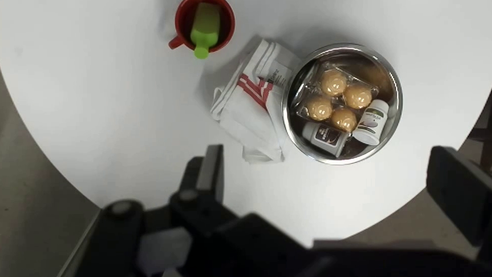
Is the pixel column number of the silver bowl located at (355, 57) lower than that of the image's centre column?
No.

A puck slides from the white bottle located at (367, 133) horizontally toward the left border of the image. Will it go over the image's central vertical line?
Yes.

If you resized a life-size image of the silver bowl located at (355, 57) to match the actual dimensions of the white bottle located at (367, 133), would you be shrinking it?
Yes.

